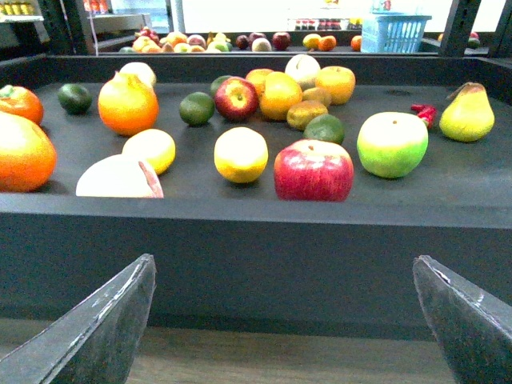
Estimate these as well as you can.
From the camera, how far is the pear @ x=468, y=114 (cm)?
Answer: 50 centimeters
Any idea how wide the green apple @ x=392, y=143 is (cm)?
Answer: 8 centimeters
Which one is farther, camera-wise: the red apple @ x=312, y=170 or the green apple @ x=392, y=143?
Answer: the green apple
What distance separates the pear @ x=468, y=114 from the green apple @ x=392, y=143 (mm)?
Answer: 218 millimeters
